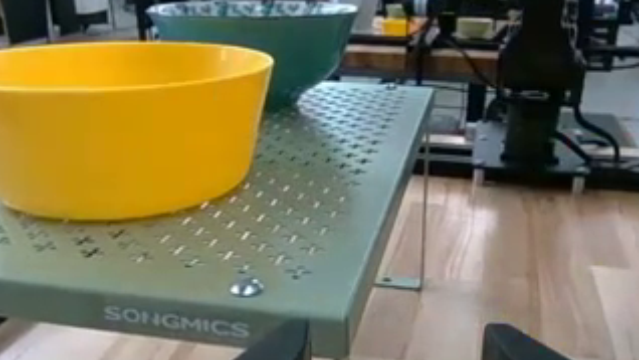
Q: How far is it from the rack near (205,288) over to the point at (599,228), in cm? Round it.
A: Roughly 54 cm.
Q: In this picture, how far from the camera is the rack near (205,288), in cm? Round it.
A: Depth: 18 cm.
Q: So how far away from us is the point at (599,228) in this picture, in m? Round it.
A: The depth is 0.63 m.
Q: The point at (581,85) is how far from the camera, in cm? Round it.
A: The camera is 72 cm from the point at (581,85).
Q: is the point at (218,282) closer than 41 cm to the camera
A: yes
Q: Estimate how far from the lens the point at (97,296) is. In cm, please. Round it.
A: Depth: 18 cm.
